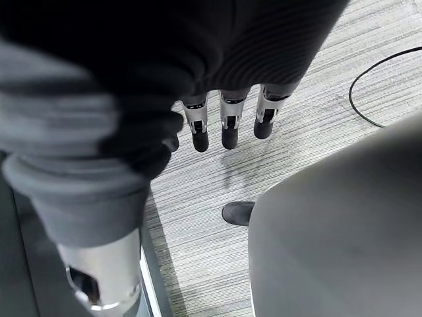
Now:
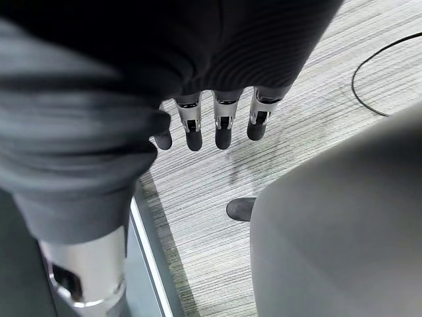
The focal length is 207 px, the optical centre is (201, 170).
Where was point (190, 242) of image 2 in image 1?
[183, 245]
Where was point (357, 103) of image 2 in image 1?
[354, 113]
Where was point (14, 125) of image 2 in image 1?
moved
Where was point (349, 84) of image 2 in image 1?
[347, 94]
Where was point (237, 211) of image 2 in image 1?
[232, 215]
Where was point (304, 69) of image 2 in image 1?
[305, 75]
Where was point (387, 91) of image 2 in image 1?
[384, 103]
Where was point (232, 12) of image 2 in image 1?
on the gripper
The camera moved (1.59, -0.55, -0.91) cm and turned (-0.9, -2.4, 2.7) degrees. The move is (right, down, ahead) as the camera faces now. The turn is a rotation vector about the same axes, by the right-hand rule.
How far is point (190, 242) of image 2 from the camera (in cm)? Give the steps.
In image 1: (183, 245)
Lens distortion: small
With the camera's turn undone = (183, 245) rotated by (0.9, 2.4, -2.7) degrees = (195, 242)
Parallax in x = 195 - 190 = 5 px, too small to triangulate
Estimated depth ≈ 63.1 cm
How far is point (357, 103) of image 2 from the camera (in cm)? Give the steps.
In image 1: (354, 113)
Lens distortion: small
With the camera's turn undone = (354, 113) rotated by (0.9, 2.4, -2.7) degrees = (366, 100)
Parallax in x = 366 - 357 = 9 px, too small to triangulate
Estimated depth ≈ 56.1 cm
